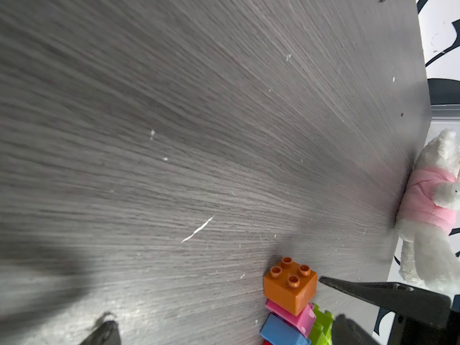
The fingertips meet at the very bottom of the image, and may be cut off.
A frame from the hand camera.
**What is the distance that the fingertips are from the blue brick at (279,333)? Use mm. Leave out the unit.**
133

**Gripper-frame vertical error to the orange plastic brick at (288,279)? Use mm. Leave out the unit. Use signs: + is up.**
-48

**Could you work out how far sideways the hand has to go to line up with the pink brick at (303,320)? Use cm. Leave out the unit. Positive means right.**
+6.6

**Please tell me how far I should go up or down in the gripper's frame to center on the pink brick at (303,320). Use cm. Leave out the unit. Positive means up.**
-8.4

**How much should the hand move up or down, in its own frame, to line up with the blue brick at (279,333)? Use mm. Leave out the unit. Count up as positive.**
-100

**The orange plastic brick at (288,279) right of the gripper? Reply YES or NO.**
YES

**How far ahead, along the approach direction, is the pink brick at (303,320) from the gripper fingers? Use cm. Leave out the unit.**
7.3

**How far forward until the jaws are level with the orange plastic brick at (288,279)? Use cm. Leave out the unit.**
7.8

